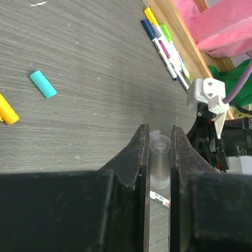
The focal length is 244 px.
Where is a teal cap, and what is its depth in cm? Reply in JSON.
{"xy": [43, 84], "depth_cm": 25.4}
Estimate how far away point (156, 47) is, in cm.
48.6
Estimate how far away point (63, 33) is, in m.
0.30
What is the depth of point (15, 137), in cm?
22.7
